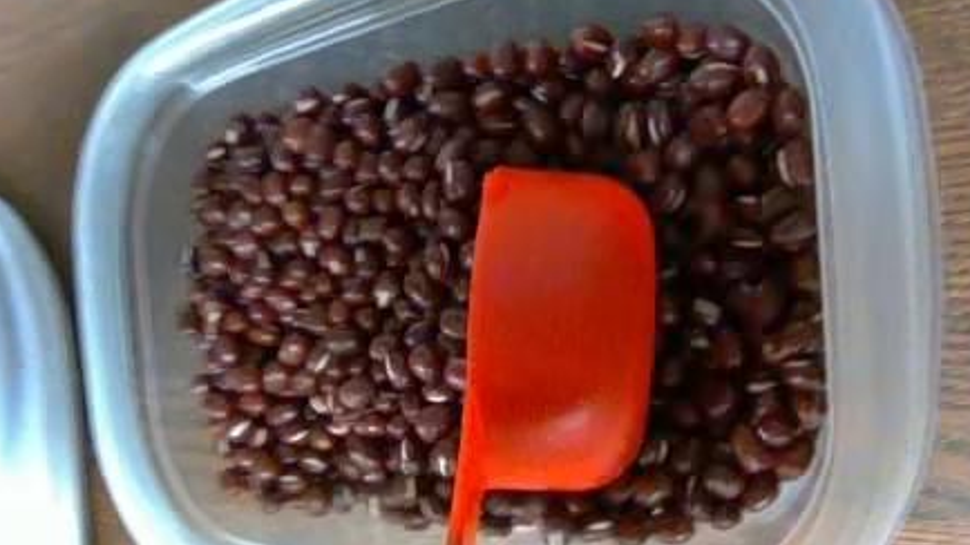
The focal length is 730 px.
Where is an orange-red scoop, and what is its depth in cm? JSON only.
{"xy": [562, 273], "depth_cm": 11.5}
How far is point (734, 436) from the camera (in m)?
0.12
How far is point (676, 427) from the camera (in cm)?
13.0
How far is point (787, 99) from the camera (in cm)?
11.3
